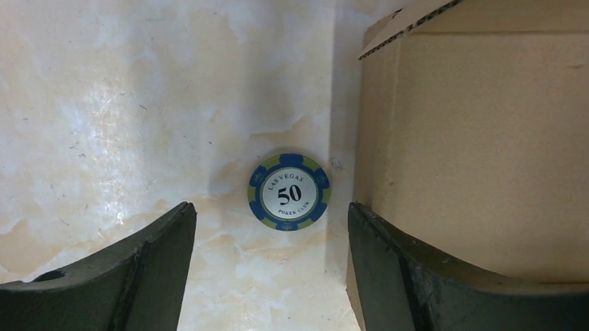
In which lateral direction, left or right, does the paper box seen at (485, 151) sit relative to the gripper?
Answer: right
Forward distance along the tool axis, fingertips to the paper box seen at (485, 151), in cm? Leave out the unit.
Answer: 2.9
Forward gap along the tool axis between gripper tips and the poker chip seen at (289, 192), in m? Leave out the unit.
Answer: 0.017
